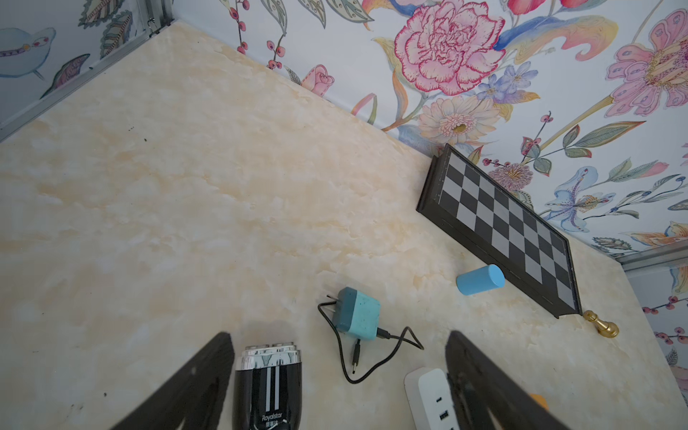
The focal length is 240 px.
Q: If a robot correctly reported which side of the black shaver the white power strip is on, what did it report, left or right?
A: right
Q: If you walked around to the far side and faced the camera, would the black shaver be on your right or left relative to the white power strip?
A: right
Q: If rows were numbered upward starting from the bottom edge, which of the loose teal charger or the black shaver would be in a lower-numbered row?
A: the black shaver
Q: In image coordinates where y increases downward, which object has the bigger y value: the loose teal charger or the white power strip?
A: the white power strip
